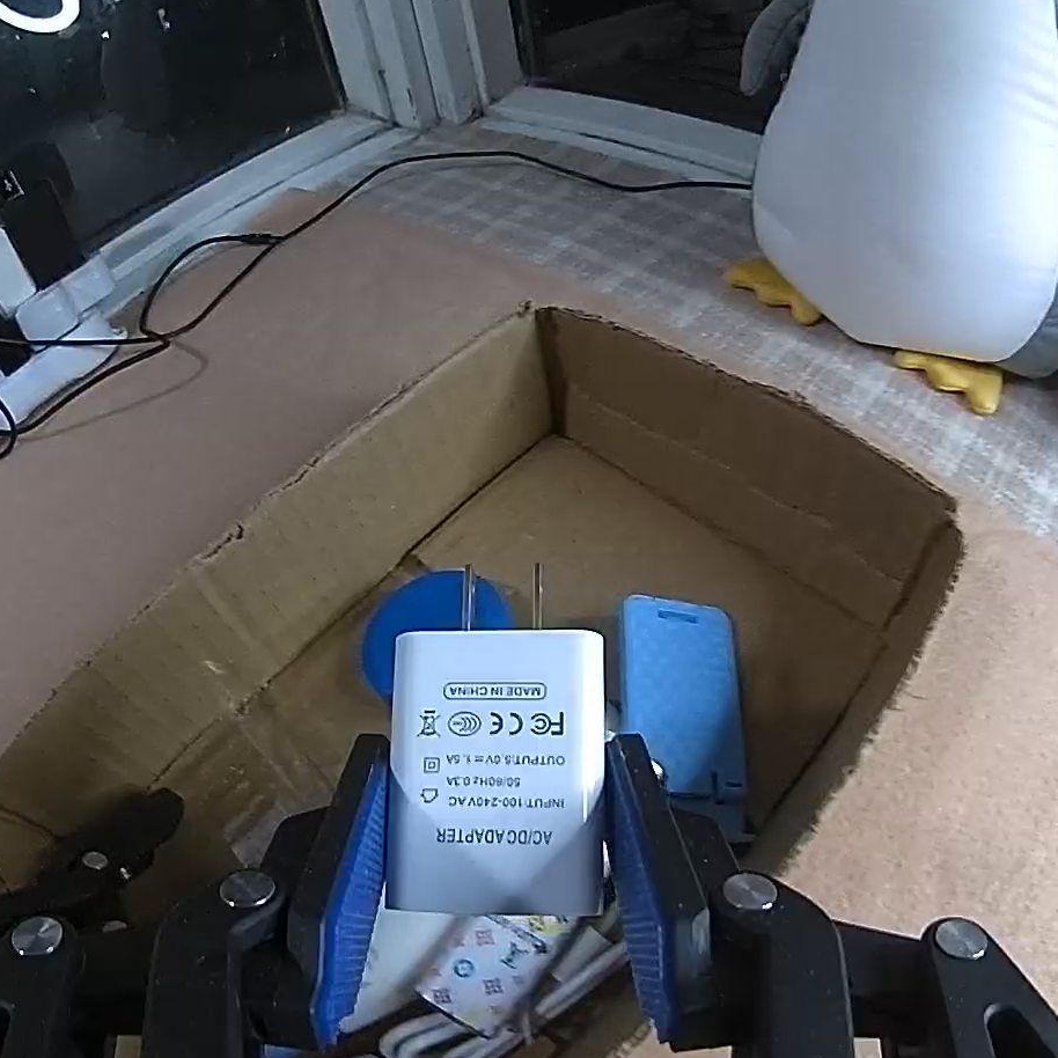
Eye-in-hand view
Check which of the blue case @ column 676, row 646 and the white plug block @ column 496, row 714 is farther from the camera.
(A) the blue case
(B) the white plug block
A
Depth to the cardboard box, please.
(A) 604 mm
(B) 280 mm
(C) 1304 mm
B
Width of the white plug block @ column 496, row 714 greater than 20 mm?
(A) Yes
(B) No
A
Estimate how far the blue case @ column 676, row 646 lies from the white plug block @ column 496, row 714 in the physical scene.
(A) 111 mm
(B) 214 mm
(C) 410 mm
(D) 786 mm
A
